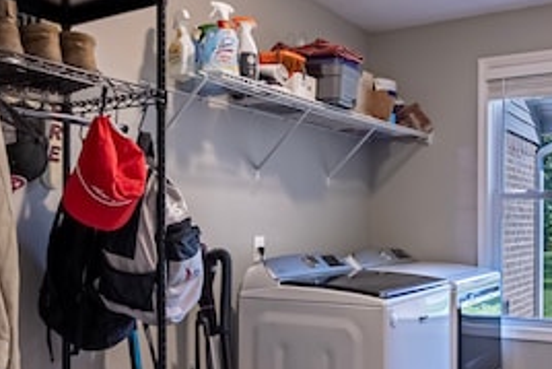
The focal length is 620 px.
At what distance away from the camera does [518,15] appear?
131 inches

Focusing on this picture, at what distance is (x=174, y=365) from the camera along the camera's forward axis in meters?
2.51

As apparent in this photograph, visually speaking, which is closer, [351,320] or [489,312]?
[351,320]

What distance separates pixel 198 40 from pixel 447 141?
1.72 m

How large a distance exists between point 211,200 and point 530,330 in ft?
6.15

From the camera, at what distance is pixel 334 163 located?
3.45m

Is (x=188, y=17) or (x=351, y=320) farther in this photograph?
(x=188, y=17)

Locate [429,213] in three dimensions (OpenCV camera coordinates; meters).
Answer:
(0.91, 0.17, 3.54)

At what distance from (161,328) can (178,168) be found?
3.09 ft

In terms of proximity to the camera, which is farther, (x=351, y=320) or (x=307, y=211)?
(x=307, y=211)

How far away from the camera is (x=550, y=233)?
3264 millimetres

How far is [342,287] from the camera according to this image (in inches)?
90.7

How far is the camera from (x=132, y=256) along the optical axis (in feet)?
5.89

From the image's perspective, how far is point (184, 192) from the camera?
2585mm

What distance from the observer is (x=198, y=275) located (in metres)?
2.04

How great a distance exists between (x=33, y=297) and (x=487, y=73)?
100 inches

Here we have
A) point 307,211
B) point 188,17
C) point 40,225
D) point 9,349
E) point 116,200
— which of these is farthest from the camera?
point 307,211

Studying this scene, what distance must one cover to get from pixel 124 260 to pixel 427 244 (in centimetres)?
218

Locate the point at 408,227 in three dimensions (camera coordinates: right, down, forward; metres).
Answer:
(0.80, 0.26, 3.61)

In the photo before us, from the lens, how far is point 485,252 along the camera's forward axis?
3.32 m

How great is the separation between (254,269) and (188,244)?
769mm

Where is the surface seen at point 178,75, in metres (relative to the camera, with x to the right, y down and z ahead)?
(-0.33, -0.37, 2.32)

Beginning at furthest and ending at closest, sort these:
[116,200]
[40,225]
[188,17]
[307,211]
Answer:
[307,211] → [188,17] → [40,225] → [116,200]
